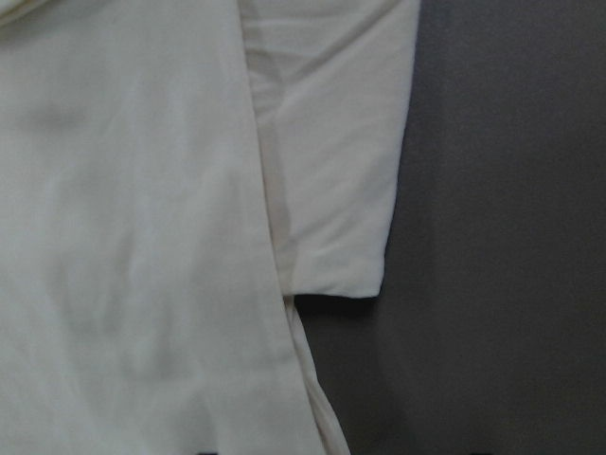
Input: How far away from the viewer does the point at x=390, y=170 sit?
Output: 15.2 cm.
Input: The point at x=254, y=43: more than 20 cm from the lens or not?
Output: No.
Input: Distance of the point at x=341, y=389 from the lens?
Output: 16.0 cm.
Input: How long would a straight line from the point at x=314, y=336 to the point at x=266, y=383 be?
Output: 2.5 cm.
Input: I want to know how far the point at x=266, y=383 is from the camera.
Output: 16.2 cm.
